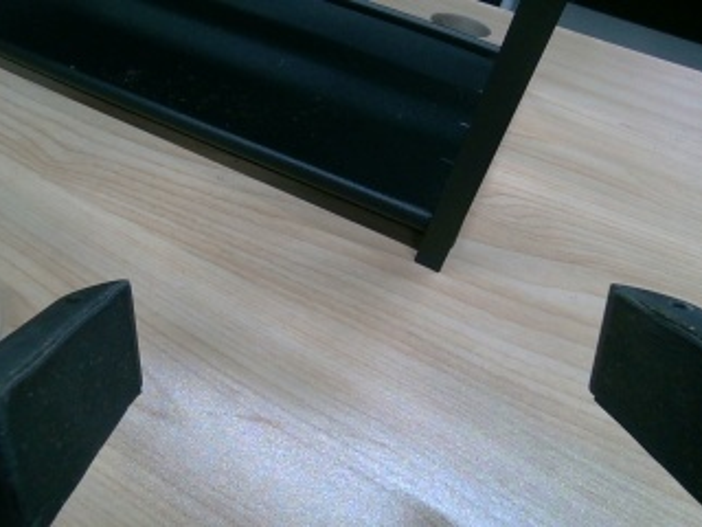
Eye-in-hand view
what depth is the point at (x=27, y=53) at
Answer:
The point at (x=27, y=53) sits about 10.1 inches away.
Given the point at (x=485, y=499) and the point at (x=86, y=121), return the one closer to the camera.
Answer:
I'd say the point at (x=485, y=499).
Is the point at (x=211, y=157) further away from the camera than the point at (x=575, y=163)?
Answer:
no
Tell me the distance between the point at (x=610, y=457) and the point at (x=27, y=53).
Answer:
My estimate is 13.5 inches.
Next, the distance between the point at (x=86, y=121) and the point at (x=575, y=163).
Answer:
That's roughly 10.8 inches.
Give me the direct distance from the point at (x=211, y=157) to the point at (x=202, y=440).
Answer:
roughly 5.6 inches
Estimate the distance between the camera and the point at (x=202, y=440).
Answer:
Close to 5.9 inches.
